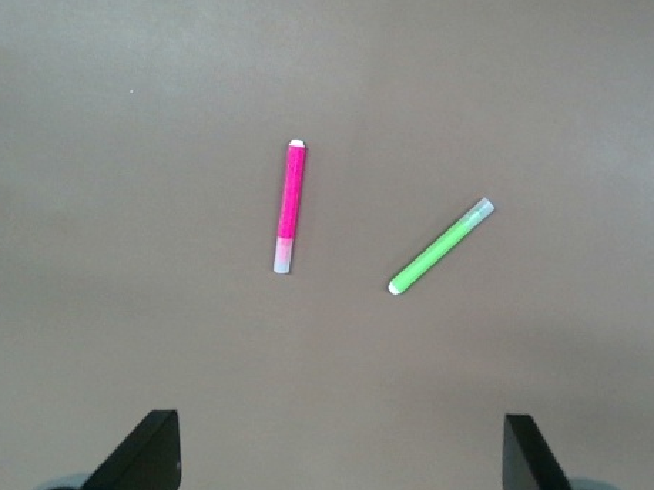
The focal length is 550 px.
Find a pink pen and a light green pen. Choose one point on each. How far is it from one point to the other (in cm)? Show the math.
Pink pen: at (297, 147), depth ≈ 53.6 cm
Light green pen: at (483, 210), depth ≈ 54.5 cm
Offset in the image plane ≈ 19.2 cm
Depth offset = 54.5 - 53.6 = 0.9 cm
Distance = √(offset in the image plane² + depth offset²) = √(19.2² + 0.9²) = 19.2 cm
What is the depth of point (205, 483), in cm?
59.3
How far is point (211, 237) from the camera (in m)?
0.56
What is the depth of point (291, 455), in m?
0.59
